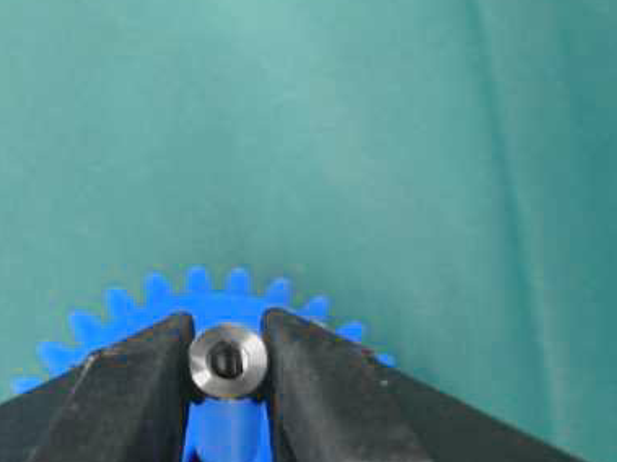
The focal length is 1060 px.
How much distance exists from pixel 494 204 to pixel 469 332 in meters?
0.036

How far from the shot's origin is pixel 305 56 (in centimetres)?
28.9

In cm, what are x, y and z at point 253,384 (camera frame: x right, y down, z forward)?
(-0.8, 2.2, 15.3)

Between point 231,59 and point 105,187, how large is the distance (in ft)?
0.163

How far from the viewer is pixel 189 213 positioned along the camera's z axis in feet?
0.887

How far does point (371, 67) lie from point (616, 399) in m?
0.107

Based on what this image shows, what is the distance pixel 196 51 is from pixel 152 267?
62mm

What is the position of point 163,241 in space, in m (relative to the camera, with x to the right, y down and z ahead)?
(-0.037, 0.003, 0.267)

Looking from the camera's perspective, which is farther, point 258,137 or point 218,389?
point 258,137

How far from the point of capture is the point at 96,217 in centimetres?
26.7

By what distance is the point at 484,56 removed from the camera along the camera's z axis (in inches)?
11.62

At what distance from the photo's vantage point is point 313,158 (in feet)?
0.916

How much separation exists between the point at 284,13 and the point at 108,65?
0.164ft

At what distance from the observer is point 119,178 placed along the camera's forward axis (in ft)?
0.890

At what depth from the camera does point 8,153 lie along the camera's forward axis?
27.0 centimetres

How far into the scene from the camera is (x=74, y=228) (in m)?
0.265

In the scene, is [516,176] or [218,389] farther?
[516,176]

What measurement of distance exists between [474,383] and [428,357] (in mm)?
13

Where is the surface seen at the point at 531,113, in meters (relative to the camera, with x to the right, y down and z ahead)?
(0.059, -0.031, 0.291)

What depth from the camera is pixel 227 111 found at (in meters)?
0.281
